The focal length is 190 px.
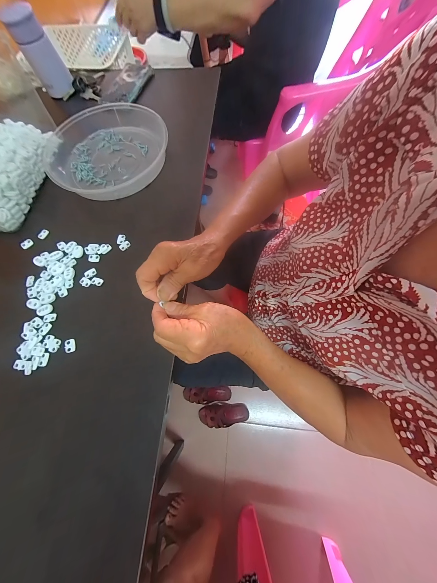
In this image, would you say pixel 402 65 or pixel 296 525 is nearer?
pixel 402 65

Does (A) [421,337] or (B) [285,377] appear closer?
(A) [421,337]

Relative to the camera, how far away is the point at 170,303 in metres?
0.236

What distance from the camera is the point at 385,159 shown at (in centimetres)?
17.0

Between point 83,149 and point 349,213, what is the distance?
20.98 inches

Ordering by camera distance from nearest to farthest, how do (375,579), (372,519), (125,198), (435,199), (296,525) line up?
(435,199), (125,198), (296,525), (375,579), (372,519)

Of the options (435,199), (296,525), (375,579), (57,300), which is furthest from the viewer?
(375,579)

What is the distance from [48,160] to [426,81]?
582 millimetres

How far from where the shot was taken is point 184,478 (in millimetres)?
870

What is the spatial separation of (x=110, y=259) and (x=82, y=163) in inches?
9.78

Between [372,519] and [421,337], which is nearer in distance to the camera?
[421,337]

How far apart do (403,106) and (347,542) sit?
177.0 cm

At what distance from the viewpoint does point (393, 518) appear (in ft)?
3.578

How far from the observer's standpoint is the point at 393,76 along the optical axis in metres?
0.157

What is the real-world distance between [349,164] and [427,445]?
0.263 m

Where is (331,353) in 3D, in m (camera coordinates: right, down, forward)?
(0.134, 0.073, 0.231)

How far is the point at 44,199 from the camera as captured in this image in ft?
1.263

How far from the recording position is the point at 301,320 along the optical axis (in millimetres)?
272

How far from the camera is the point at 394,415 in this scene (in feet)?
0.625

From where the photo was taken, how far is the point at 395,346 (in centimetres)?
17.4

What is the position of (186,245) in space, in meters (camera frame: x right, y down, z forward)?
(-0.036, -0.052, 0.219)

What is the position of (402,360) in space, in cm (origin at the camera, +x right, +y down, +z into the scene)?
(16.4, 6.2, 17.3)

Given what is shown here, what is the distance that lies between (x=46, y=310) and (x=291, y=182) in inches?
16.93
